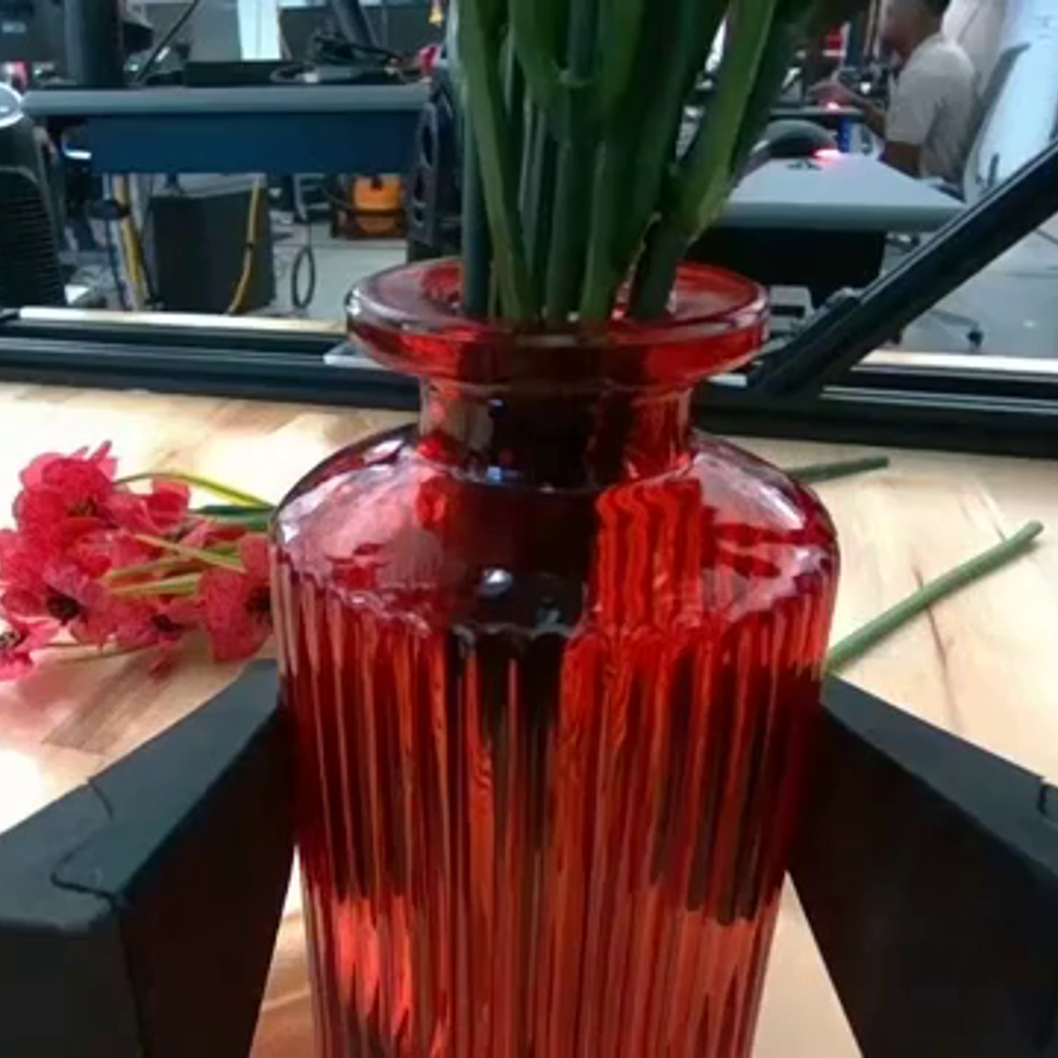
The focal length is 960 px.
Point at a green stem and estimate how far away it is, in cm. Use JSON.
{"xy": [1006, 553], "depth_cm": 32.3}
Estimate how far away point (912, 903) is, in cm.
7.7
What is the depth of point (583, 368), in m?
0.073
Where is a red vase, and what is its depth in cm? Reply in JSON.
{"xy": [562, 568], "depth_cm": 7.6}
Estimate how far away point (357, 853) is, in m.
0.087
